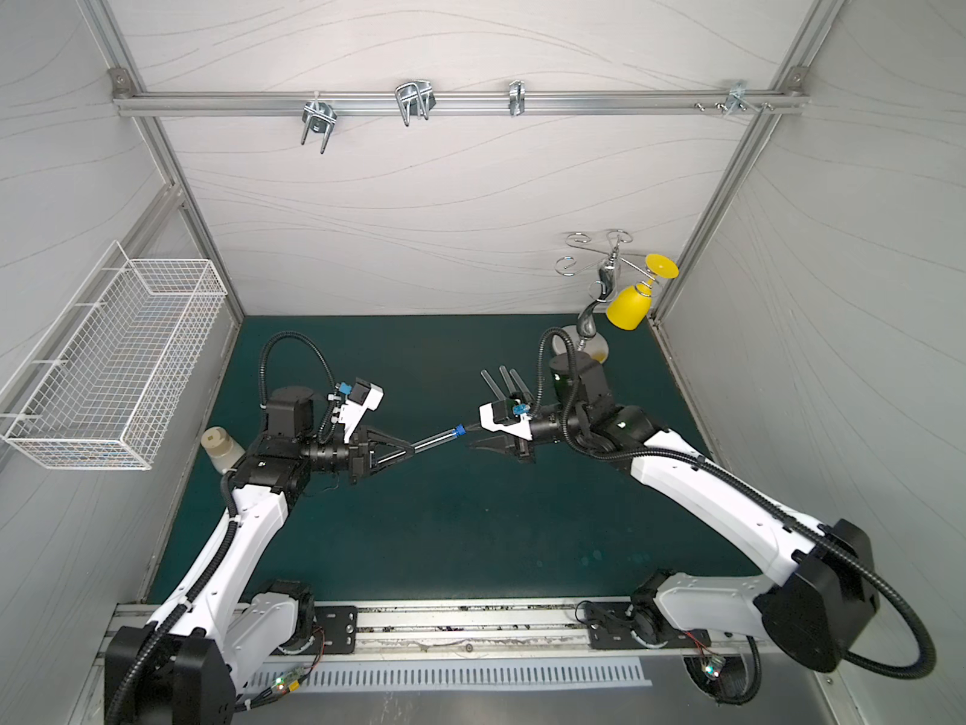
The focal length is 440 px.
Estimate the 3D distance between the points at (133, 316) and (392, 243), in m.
0.575
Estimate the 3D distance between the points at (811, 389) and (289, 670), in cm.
100.4
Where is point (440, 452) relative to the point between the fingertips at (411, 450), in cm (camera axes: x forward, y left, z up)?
0.4, -4.6, -0.4
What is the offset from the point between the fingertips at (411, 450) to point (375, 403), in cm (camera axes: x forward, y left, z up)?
-3.6, 5.2, 7.7
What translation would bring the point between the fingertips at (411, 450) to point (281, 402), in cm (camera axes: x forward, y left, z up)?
-8.6, 17.5, 8.4
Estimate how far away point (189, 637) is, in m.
0.396
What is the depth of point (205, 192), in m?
0.977
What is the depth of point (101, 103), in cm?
76.7
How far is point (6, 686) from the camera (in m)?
0.571
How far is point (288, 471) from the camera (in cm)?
57.2
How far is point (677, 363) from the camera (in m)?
1.198
